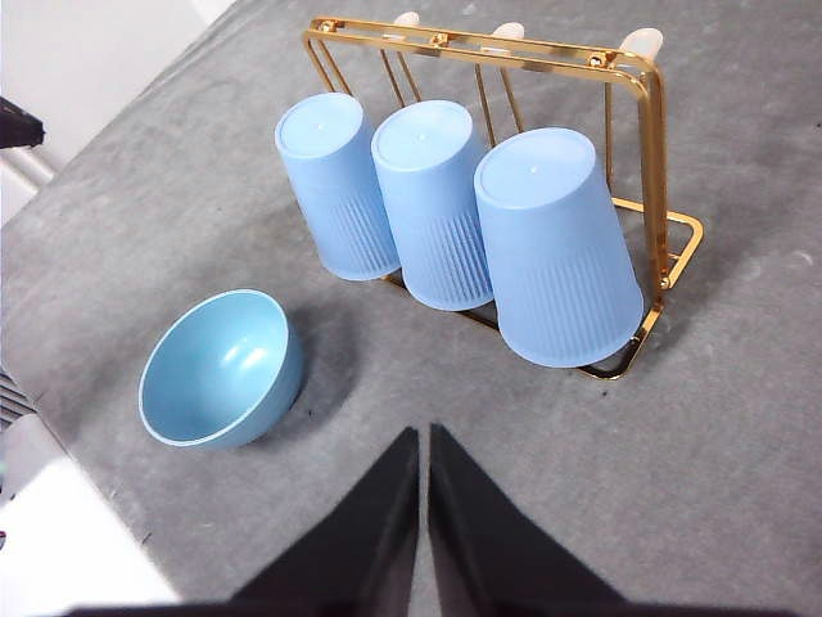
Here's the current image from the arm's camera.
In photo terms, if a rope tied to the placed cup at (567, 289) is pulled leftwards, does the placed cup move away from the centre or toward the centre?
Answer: toward the centre
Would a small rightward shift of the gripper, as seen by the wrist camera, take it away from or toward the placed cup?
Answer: toward
